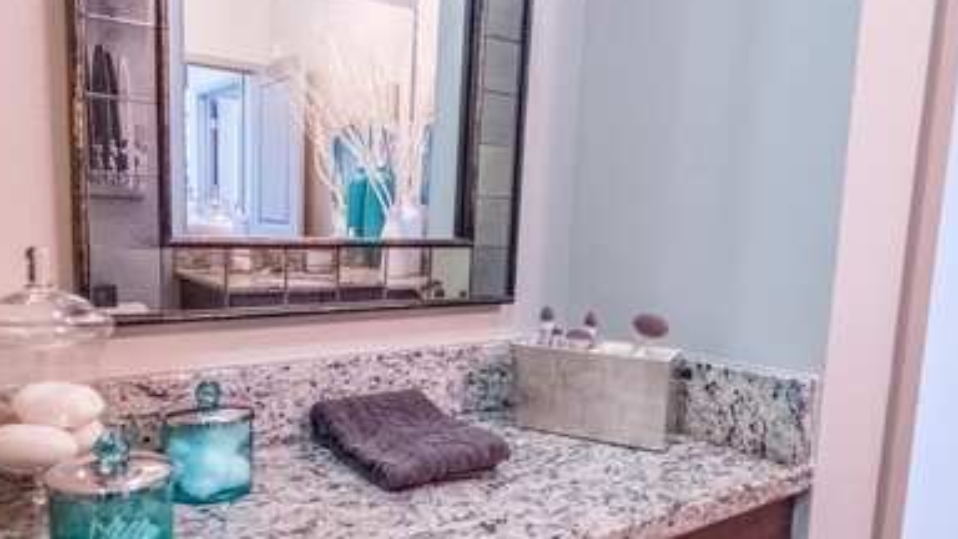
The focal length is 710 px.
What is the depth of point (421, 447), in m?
0.808
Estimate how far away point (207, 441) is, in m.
0.703
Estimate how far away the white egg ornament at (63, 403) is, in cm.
63.7
